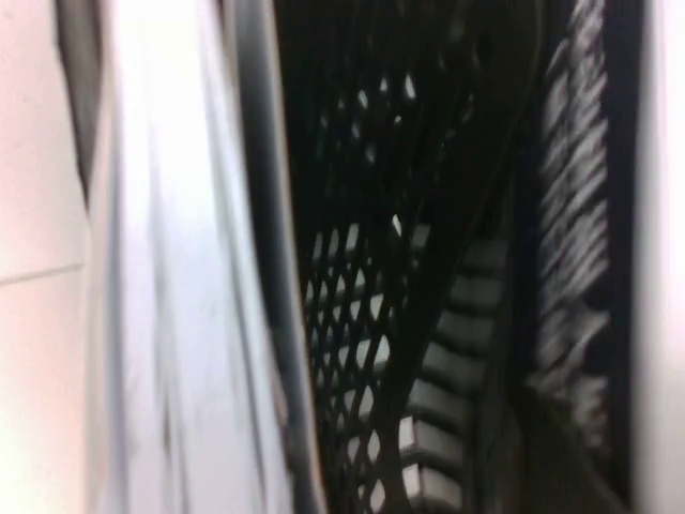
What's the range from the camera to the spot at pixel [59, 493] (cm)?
Around 32.3 cm.
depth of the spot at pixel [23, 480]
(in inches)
Around 12.6 in.
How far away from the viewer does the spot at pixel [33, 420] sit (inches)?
Around 13.1 in.
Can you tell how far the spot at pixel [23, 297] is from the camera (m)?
Around 0.356 m.
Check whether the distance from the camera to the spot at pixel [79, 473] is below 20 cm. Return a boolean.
False
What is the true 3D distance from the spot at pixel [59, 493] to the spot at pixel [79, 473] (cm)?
Around 1.3 cm.
